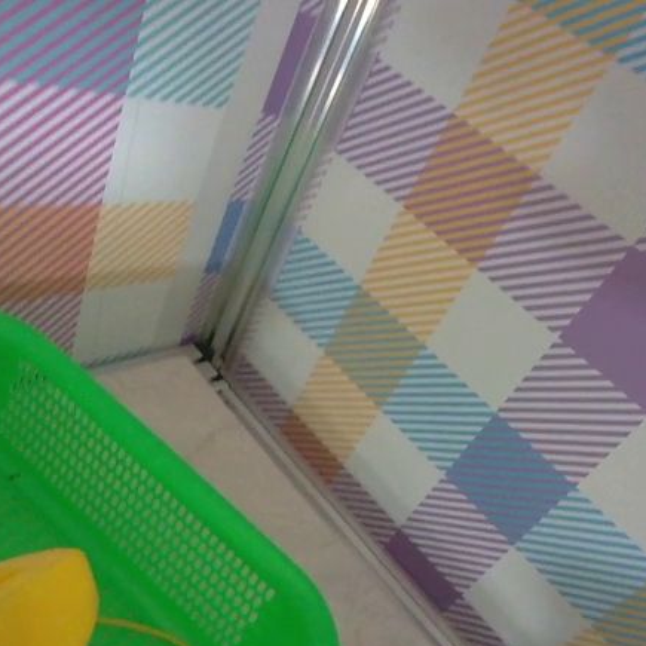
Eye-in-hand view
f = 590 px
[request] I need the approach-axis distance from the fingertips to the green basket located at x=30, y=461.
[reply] 11 in.
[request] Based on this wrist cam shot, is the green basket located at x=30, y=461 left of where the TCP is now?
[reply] Yes.
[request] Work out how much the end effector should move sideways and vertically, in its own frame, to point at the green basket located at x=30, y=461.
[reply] 10 in to the left and 7 in down.
